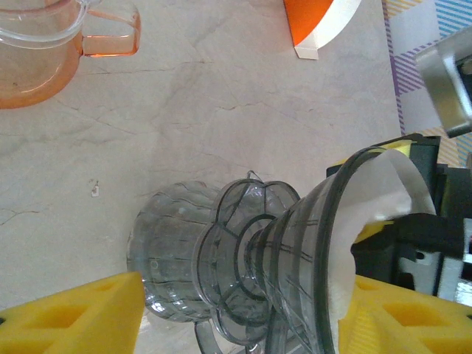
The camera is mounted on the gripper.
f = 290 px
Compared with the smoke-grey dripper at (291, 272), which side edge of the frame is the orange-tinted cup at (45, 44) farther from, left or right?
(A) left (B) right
B
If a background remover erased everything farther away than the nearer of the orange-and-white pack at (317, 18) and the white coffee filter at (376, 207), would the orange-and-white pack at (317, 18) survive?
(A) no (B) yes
A
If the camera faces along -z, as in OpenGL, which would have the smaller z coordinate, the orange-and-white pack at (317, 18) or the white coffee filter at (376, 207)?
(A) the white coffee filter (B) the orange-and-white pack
B
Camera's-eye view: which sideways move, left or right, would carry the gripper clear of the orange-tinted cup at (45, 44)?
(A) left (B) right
B
